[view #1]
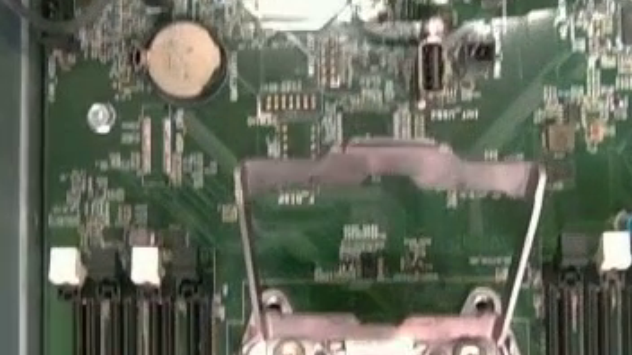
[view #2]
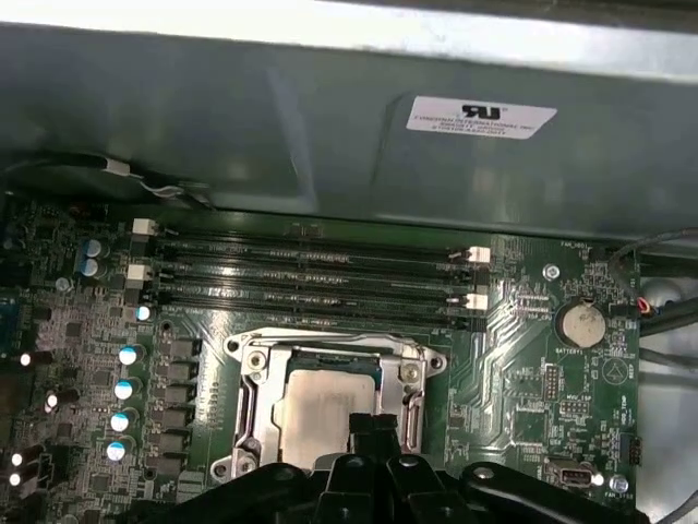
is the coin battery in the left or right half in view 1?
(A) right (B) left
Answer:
(B) left
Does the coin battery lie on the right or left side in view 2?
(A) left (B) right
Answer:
(B) right
